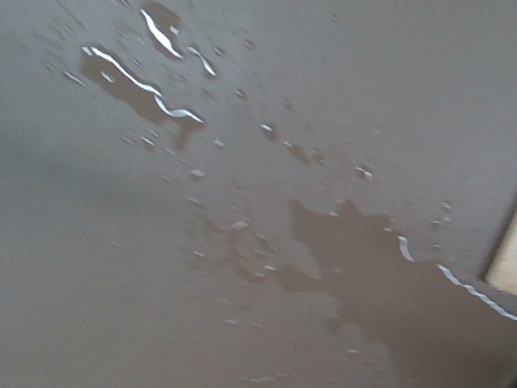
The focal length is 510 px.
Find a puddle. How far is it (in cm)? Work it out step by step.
Pixel: (457, 346)
Edges: (290, 222), (504, 382)
Span in the image = √((504 - 290)² + (382 - 222)²) = 267 px
Actual span ≈ 26.3 cm
Distance = focal length · actual span / span in the image = 510 · 26.3 / 267 = 50.2 cm
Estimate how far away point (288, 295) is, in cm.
48.4
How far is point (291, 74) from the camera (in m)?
0.44
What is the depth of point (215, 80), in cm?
43.8
